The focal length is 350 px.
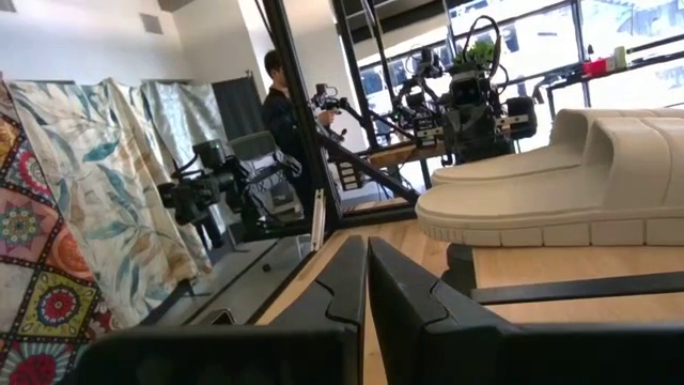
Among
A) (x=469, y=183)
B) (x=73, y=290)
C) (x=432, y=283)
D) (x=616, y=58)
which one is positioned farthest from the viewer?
(x=616, y=58)

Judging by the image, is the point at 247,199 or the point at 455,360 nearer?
the point at 455,360

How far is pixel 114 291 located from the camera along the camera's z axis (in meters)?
2.042

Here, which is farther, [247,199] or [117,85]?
[117,85]

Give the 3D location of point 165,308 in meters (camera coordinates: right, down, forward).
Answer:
(-1.190, 0.793, 2.330)

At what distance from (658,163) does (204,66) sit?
3796 mm

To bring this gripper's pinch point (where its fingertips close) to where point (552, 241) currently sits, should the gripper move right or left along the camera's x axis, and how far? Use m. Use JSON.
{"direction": "right", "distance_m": 0.130}

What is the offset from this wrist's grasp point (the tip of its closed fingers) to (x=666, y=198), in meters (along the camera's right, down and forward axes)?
(0.176, -0.014, 0.088)

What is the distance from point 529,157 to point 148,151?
8.459ft

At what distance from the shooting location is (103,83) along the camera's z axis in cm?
225.9

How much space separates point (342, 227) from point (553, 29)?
3.865 m

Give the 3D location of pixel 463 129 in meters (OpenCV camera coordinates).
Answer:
(0.187, -0.094, 0.532)

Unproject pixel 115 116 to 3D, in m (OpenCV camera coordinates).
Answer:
(-1.497, -0.498, 2.287)

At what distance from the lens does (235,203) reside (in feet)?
2.909

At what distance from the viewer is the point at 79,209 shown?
6.451 ft

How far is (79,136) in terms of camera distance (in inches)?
80.57

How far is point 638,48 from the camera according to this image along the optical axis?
3253 millimetres

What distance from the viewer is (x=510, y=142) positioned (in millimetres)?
529

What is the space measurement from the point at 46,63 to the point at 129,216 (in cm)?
122.4

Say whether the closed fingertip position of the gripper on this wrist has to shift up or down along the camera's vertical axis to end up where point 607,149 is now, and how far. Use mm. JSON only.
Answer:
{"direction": "up", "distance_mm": 49}

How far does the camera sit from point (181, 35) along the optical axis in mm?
3451

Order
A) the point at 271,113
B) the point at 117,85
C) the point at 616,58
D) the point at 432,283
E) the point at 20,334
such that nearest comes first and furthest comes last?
the point at 432,283 → the point at 20,334 → the point at 271,113 → the point at 117,85 → the point at 616,58

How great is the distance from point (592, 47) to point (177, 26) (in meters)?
4.142

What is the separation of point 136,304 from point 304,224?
5.936 ft

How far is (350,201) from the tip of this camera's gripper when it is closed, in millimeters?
799

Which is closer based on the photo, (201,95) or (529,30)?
(201,95)

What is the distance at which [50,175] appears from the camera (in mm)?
1872
